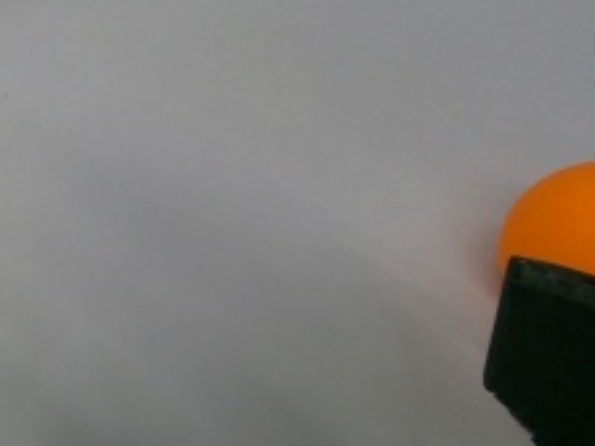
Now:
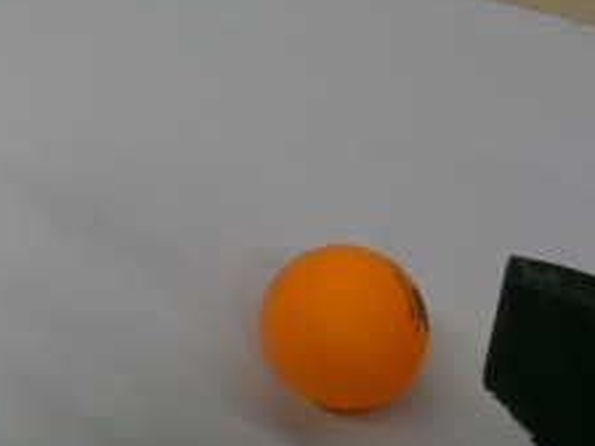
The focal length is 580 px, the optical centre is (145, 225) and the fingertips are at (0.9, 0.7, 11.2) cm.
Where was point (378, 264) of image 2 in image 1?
out of view
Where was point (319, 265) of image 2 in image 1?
[586, 181]
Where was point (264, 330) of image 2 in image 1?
[505, 251]
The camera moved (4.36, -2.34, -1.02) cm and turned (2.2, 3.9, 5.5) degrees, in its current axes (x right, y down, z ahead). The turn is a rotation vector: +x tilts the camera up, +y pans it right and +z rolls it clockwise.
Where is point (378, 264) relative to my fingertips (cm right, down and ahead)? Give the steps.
In image 1: out of view, so can't triangulate
Depth by eye ≈ 13.7 cm
Right of the camera = (x − centre x) × depth / focal length = (378 − 145) × 13.7 / 580 = 5.5 cm
Down from the camera = (y − centre y) × depth / focal length = (264 − 225) × 13.7 / 580 = 0.9 cm
From the fingertips = (right, down, depth) − fingertips = (5.5, 0.9, 13.7) − (0.9, 0.7, 11.2) = (4.6, 0.2, 2.5) cm
If I closed now, would that point be between the fingertips? no
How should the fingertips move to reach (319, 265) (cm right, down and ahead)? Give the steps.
In image 1: (586, 181)
Lens distortion: small
With the camera's turn undone = (586, 181) rotated by (-2.2, -3.9, -5.5) degrees = (521, 167)
Parallax in x = 521 − 319 = 202 px
Pixels from centre = 521 − 145 = 376 px
Depth = (focal length × move right − pixels from centre × move ahead) / parallax = (580 × 4.36 − 376 × (-1.02)) / 202 = (2528.8 − (-383.52)) / 202 = 2912.32 / 202 = 14.4 cm
Right of the camera = (x − centre x) × depth / focal length = (319 − 145) × 14.4 / 580 = 4.3 cm
Down from the camera = (y − centre y) × depth / focal length = (265 − 225) × 14.4 / 580 = 1.0 cm
From the fingertips = (right, down, depth) − fingertips = (4.3, 1.0, 14.4) − (0.9, 0.7, 11.2) = (3.4, 0.3, 3.2) cm
If I closed now, would that point be between the fingertips? no
